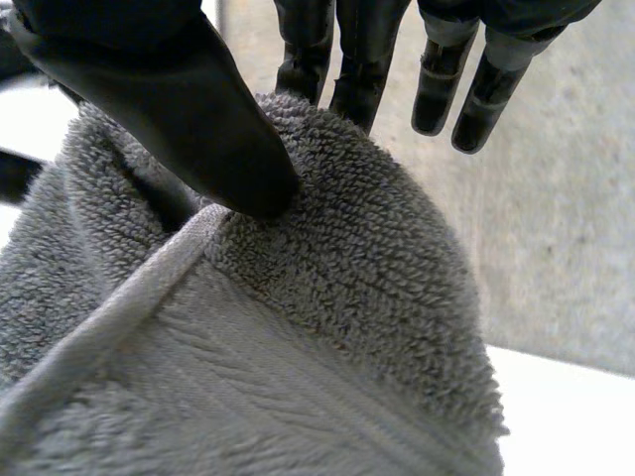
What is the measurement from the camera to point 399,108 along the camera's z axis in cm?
63.7

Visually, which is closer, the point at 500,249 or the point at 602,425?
the point at 602,425

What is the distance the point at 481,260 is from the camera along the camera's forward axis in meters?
0.581

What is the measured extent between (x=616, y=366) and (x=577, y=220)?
19.0 centimetres

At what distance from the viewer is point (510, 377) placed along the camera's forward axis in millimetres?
497

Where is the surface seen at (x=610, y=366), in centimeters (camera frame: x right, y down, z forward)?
(37.8, 16.8, 49.3)

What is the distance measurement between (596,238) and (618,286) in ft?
0.207

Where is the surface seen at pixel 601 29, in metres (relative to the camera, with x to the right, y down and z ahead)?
(0.345, -0.247, 0.465)

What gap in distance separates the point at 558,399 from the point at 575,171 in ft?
0.924

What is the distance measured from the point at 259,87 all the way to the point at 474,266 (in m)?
0.482

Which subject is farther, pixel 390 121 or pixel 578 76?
pixel 390 121

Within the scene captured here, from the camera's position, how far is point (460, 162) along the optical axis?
585mm

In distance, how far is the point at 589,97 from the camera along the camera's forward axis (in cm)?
47.9

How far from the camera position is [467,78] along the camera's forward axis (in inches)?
22.30

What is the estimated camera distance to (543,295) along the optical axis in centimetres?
53.4

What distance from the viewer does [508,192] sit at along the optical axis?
549mm

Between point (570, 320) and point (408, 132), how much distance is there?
357 millimetres

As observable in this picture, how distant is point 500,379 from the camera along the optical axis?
0.493 metres

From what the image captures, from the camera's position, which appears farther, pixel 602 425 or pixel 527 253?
pixel 527 253

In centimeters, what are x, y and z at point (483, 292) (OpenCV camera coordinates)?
(25.4, 8.6, 58.4)

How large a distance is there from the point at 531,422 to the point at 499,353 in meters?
0.143
